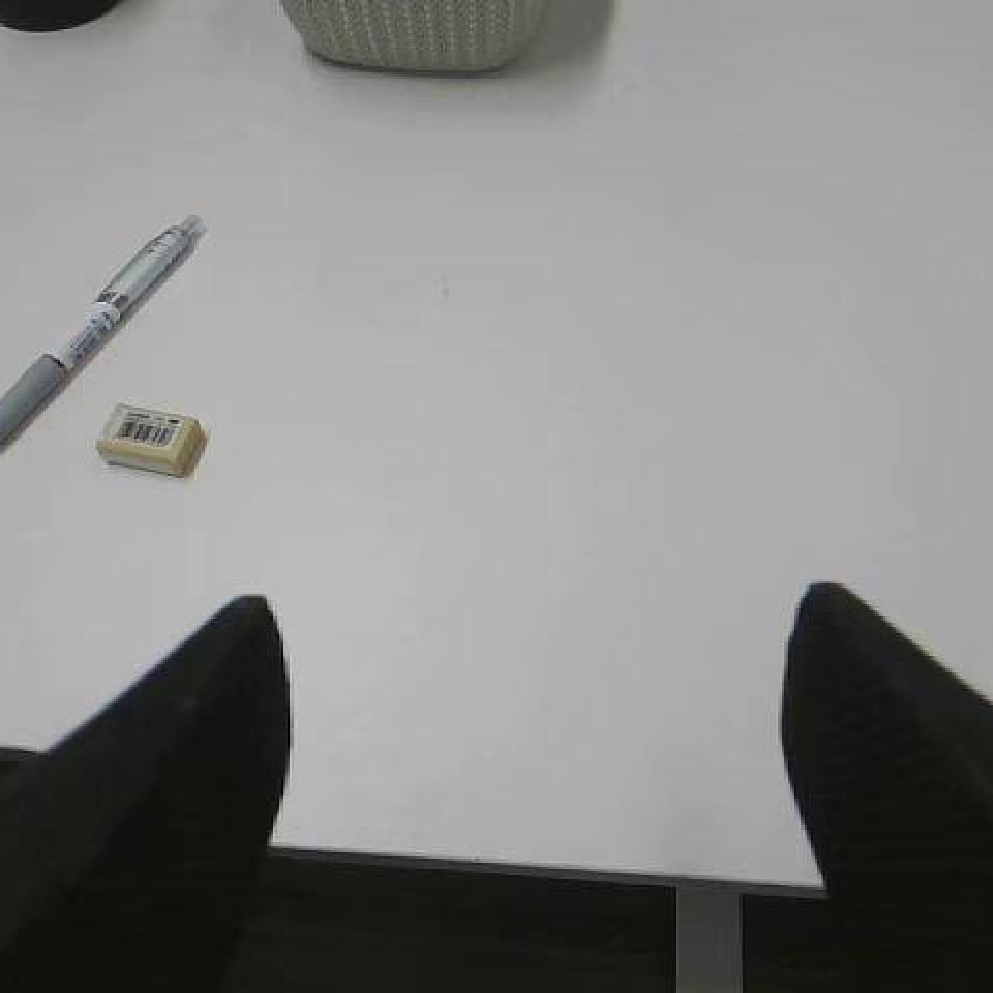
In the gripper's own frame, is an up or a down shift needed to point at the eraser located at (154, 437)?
down
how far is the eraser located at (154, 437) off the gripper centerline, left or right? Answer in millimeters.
left by 141 millimeters
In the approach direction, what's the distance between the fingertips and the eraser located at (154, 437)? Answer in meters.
0.256 meters
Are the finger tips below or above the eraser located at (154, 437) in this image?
below
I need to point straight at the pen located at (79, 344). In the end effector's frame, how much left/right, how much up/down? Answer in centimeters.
left by 18.2 centimeters, then down by 5.6 centimeters
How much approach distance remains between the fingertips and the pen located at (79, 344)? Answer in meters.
0.300 meters
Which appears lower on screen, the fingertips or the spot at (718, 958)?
the spot at (718, 958)
